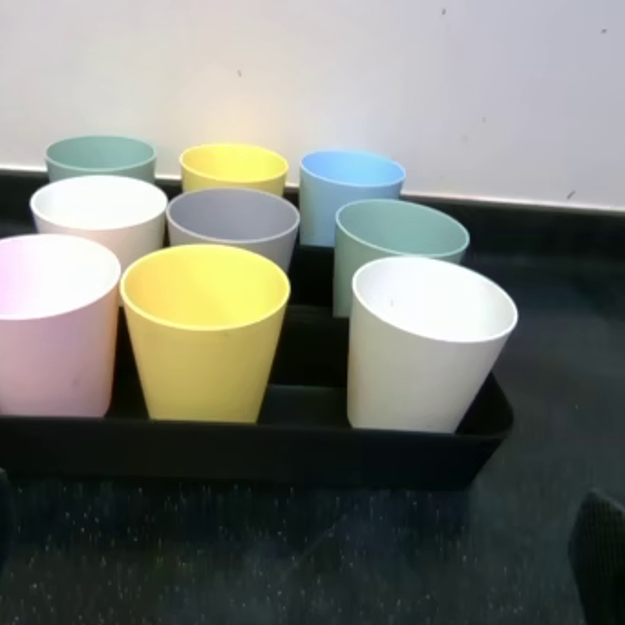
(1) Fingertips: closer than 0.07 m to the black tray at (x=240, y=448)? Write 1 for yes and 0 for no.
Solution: 0
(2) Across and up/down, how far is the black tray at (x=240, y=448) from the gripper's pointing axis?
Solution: 0.019 m left, 0.092 m down
